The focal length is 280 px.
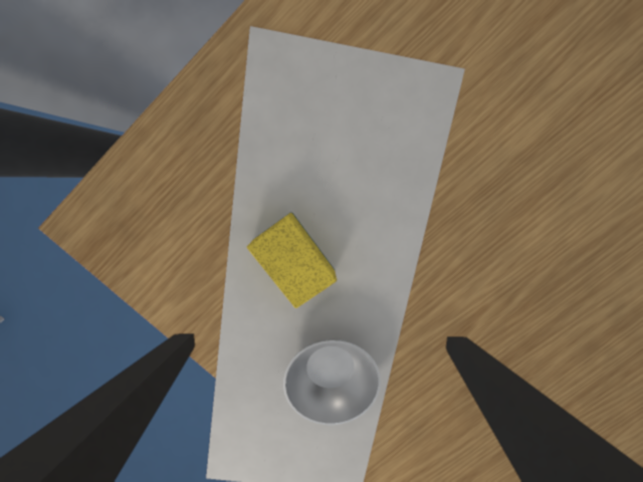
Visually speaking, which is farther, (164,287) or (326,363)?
(326,363)

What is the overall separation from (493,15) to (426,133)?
0.461 ft

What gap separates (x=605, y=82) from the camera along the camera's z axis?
33.2cm

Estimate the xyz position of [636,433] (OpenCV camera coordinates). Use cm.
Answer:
(49.9, 30.5, 44.6)

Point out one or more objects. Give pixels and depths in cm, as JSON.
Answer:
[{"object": "sponge", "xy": [292, 260], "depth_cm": 32.8}, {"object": "bowl", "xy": [332, 382], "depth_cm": 40.5}]

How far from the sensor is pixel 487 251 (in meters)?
0.374

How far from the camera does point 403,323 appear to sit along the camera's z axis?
0.393 m

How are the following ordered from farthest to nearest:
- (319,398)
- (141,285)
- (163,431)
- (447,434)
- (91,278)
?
1. (163,431)
2. (91,278)
3. (447,434)
4. (319,398)
5. (141,285)

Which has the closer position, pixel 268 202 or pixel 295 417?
pixel 268 202

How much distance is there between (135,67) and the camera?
640mm

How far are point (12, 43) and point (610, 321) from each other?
3.194 ft

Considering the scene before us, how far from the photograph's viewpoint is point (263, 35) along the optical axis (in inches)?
12.26

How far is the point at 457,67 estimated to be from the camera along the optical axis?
1.063 feet

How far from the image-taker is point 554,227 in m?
0.369

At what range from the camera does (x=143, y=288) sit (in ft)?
1.219

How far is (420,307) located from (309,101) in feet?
0.990

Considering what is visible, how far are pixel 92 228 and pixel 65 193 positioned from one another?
36.26 inches

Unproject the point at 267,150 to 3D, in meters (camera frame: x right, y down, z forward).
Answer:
(-0.065, -0.109, 0.338)
